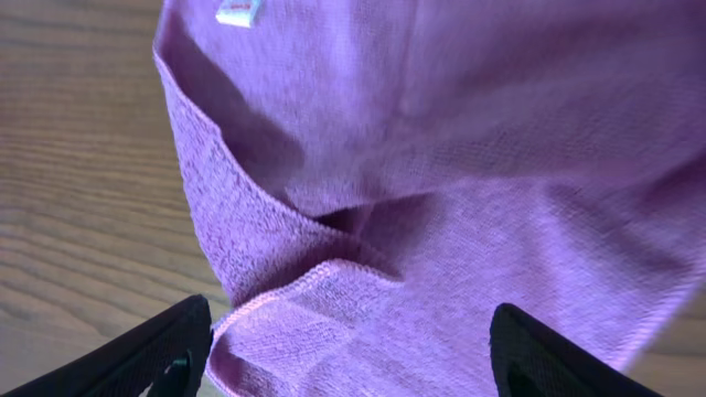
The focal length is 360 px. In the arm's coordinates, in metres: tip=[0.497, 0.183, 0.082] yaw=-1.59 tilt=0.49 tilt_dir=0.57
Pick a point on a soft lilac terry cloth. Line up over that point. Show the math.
Soft lilac terry cloth: at (442, 149)
Where the gripper would land: (398, 263)
Offset right in the picture: about 0.020 m
Offset up in the picture: about 0.053 m
Picture right, in the arm's axes = (cos(yaw), sin(yaw)) = (cos(-1.59), sin(-1.59)) = (-0.019, -1.000)
Picture up, in the arm's axes = (-sin(yaw), cos(yaw)) = (1.000, -0.019)
Move = offset right * picture right + offset up * picture up = 0.020 * (-0.019, -1.000) + 0.053 * (1.000, -0.019) = (0.053, -0.021) m
Goal = tip + move = (0.497, 0.183) + (0.053, -0.021) = (0.550, 0.162) m
Distance to move = sqrt(0.053^2 + (-0.021)^2) = 0.057 m
Lined up already (within 0.02 m)? 0.057 >= 0.02, so no
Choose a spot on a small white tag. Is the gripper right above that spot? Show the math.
Small white tag: at (236, 18)
Where the gripper would land: (398, 263)
Offset right in the picture: about -0.093 m
Offset up in the picture: about 0.131 m
Picture right, in the arm's axes = (cos(yaw), sin(yaw)) = (cos(-1.59), sin(-1.59)) = (-0.019, -1.000)
Picture up, in the arm's axes = (-sin(yaw), cos(yaw)) = (1.000, -0.019)
Move = offset right * picture right + offset up * picture up = -0.093 * (-0.019, -1.000) + 0.131 * (1.000, -0.019) = (0.133, 0.091) m
Goal = tip + move = (0.497, 0.183) + (0.133, 0.091) = (0.630, 0.274) m
Distance to move = sqrt(0.133^2 + 0.091^2) = 0.161 m
Lined up (within 0.02 m)? 0.161 >= 0.02, so no
